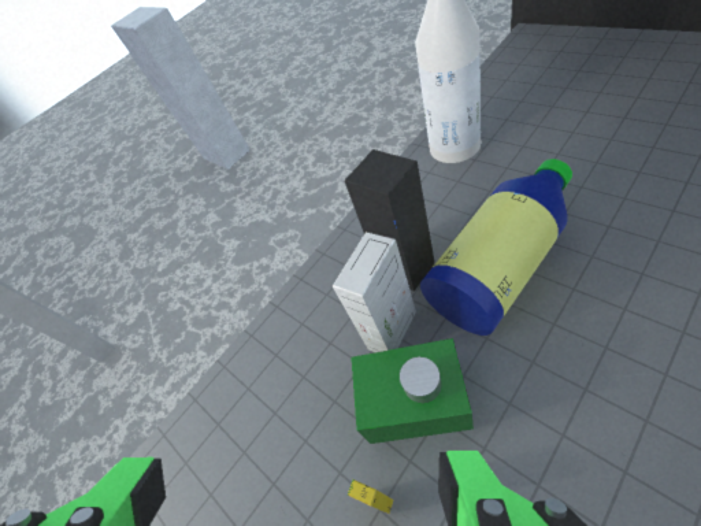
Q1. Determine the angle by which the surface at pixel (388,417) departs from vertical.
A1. 89°

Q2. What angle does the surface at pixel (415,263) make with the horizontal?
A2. 90°

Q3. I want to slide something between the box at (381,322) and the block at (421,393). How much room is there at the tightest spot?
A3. 10 millimeters

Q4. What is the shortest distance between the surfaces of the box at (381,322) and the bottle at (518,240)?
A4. 9 millimeters

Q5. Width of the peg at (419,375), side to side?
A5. 27 millimeters

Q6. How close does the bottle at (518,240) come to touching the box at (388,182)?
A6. 19 millimeters

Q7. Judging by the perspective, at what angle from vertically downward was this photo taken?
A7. 39°

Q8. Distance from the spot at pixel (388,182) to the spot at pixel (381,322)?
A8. 104 millimeters

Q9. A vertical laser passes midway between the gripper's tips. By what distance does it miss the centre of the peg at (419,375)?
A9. 82 millimeters

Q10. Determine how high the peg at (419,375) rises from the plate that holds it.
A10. 16 millimeters

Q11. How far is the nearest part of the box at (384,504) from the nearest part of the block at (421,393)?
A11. 32 millimeters

